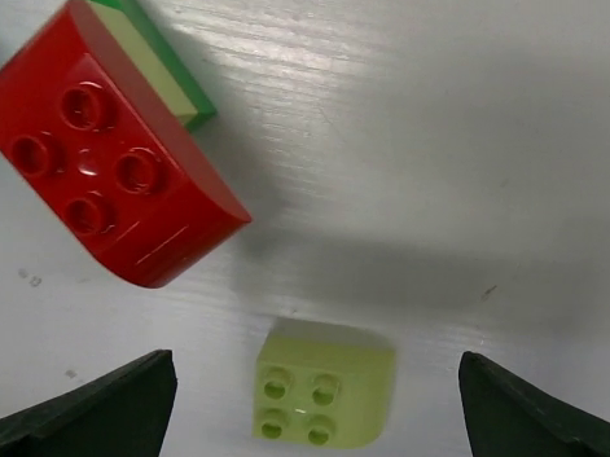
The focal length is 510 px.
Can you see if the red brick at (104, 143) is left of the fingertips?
Yes
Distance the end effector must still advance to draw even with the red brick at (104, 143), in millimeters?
13 mm
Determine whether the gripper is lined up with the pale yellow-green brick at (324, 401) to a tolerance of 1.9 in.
Yes
